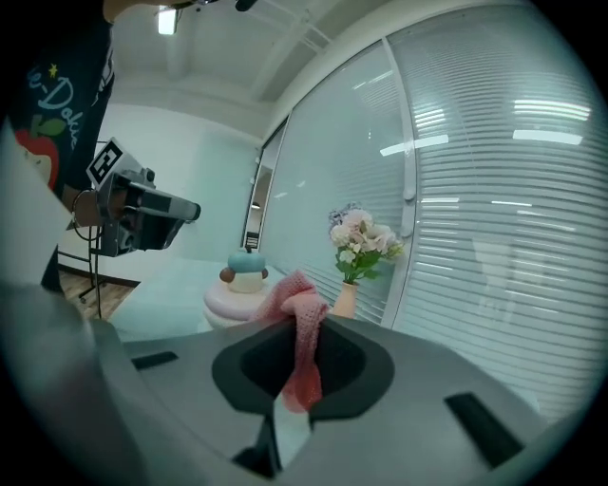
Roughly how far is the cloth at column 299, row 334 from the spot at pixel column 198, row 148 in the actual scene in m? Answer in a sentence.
A string stretched from the cloth at column 299, row 334 to the spot at pixel column 198, row 148 would measure 2.32 m.
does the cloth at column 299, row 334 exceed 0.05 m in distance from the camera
yes
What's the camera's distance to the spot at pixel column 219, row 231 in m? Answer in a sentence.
The distance from the camera to the spot at pixel column 219, row 231 is 1.78 m.
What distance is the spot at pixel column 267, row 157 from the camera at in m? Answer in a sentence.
From the lens, the spot at pixel column 267, row 157 is about 1.95 m away.
